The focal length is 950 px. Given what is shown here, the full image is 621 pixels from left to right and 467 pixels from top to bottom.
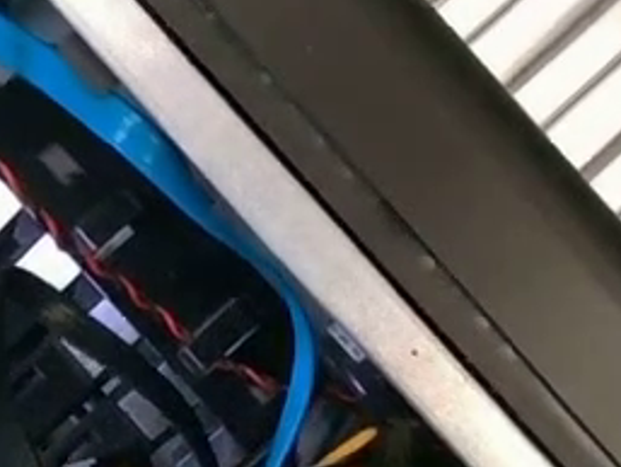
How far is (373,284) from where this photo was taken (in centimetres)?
15.8

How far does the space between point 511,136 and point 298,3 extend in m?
0.042

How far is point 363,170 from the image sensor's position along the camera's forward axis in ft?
0.516

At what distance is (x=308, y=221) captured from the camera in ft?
0.518

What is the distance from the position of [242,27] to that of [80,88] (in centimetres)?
3.1

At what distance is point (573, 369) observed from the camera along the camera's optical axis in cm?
15.9

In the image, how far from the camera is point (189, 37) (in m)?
0.157

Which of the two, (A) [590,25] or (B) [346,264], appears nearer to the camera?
(B) [346,264]

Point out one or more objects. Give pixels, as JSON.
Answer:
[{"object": "blue cable", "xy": [138, 163]}]

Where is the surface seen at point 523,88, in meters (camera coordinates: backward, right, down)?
(-0.340, 0.075, -0.051)

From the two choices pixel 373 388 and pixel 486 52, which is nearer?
pixel 373 388

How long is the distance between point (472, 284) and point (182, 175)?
0.175 ft

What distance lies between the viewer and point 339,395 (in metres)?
0.221

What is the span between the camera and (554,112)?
13.40 inches

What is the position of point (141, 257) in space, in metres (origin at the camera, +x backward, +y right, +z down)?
(-0.222, -0.040, 0.006)

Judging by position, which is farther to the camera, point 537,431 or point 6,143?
point 6,143

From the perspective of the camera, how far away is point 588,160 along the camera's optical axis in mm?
341

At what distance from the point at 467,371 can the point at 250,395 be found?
0.257 ft
